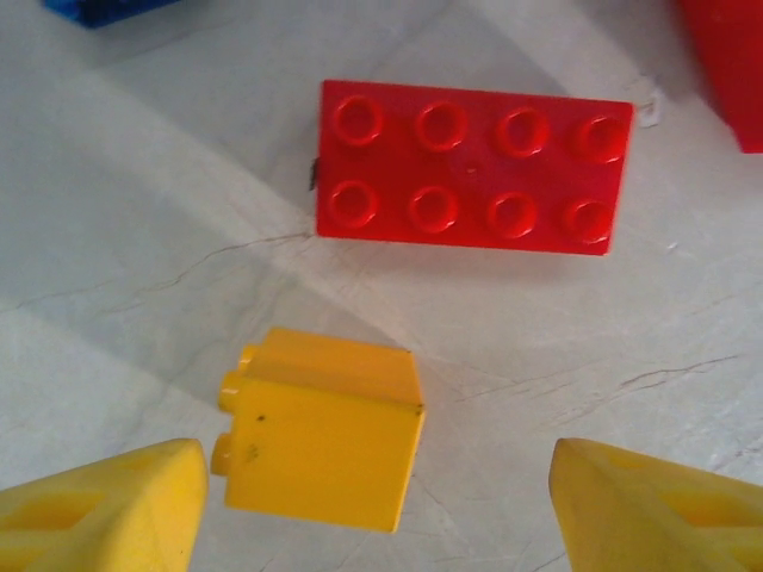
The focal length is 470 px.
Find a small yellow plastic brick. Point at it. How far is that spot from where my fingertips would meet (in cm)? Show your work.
Where the fingertips would meet: pixel (378, 464), depth ≈ 9.3 cm
Small yellow plastic brick: pixel (320, 430), depth ≈ 9.8 cm
Forward = object depth - fingertip depth = 9.8 - 9.3 = 0.5 cm
Right of the fingertips ≈ -1.2 cm
Down from the fingertips ≈ -0.5 cm
Distance = sqrt(forward^2 + right^2 + down^2) = sqrt(0.5^2 + (-1.2)^2 + (-0.5)^2) = 1.4 cm
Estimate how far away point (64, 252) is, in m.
0.118
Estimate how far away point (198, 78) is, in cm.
10.8
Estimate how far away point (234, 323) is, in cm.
12.3
